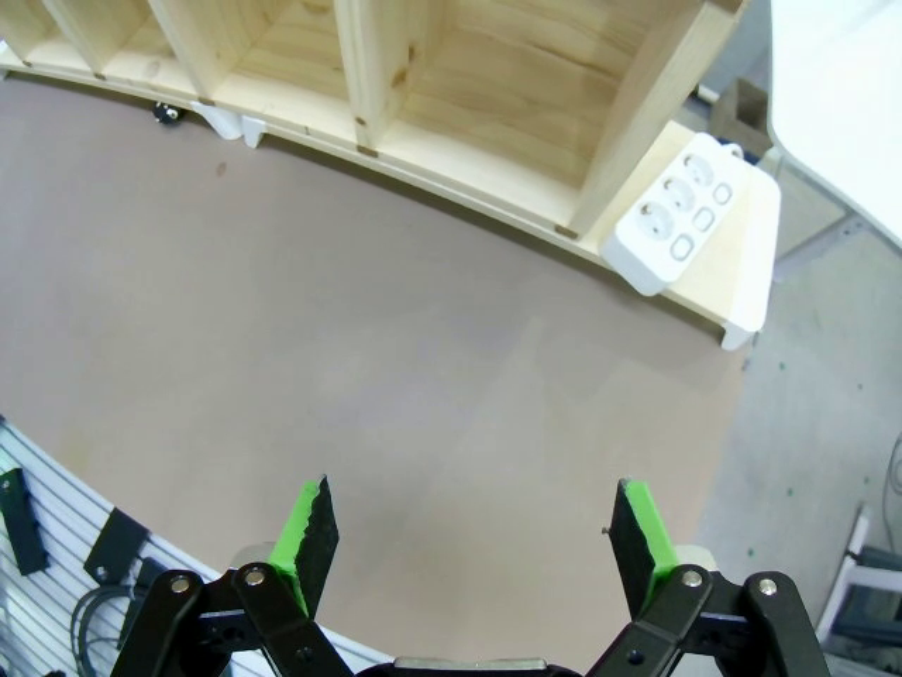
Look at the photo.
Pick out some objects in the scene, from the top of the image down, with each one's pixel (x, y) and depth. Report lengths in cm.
- small black wheel: [168, 114], 48.3 cm
- cardboard box: [739, 116], 147.3 cm
- wooden shelf unit: [534, 116], 44.4 cm
- white power strip: [663, 233], 40.3 cm
- black metal bracket: [119, 543], 51.7 cm

